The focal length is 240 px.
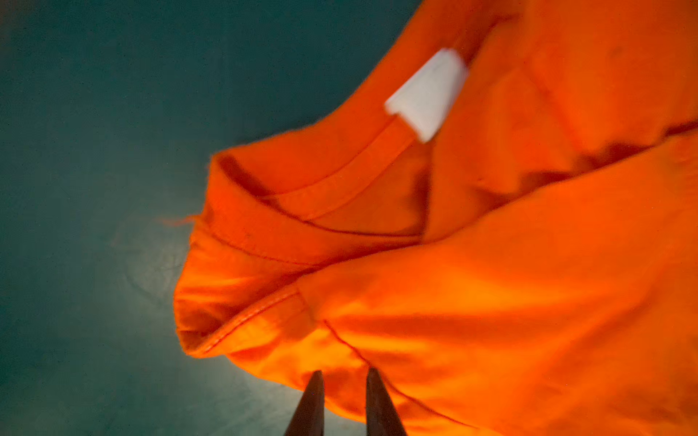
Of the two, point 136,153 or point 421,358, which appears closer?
point 136,153

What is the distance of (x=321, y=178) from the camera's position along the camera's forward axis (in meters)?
0.10

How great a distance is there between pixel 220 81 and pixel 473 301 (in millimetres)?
137

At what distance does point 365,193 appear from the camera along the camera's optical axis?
102 mm

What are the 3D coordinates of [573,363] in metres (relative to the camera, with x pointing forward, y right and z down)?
(0.130, 0.121, 0.070)

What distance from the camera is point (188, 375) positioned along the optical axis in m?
0.12

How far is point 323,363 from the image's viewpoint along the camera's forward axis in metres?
0.12

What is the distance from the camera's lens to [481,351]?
4.77 inches

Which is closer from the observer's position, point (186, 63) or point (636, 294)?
point (186, 63)

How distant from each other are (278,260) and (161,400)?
9.7 cm

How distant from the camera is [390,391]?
0.12 metres

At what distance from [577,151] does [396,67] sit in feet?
0.27

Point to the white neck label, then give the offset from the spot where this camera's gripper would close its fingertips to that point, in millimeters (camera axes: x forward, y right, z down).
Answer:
(426,95), offset (-3, 31, -96)

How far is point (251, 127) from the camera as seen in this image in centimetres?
9.5

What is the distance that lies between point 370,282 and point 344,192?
0.04 metres

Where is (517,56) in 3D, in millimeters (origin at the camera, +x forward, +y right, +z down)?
(90, 63, -57)

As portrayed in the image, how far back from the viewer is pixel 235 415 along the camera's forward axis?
0.13 meters

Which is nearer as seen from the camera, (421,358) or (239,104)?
(239,104)
